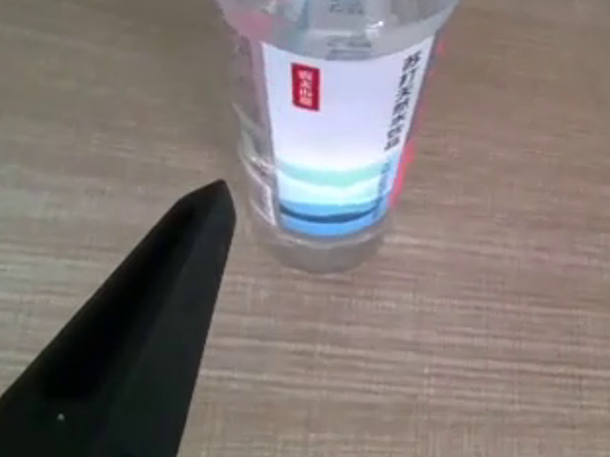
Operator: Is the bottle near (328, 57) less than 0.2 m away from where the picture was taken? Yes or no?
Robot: Yes
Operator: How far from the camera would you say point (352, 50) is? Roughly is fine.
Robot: 0.15 m
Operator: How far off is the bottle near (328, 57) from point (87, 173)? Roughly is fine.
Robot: 0.17 m
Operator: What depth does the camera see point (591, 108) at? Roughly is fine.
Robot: 0.31 m
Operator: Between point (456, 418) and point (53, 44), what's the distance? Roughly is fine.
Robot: 0.24 m
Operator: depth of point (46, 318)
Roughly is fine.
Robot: 0.27 m
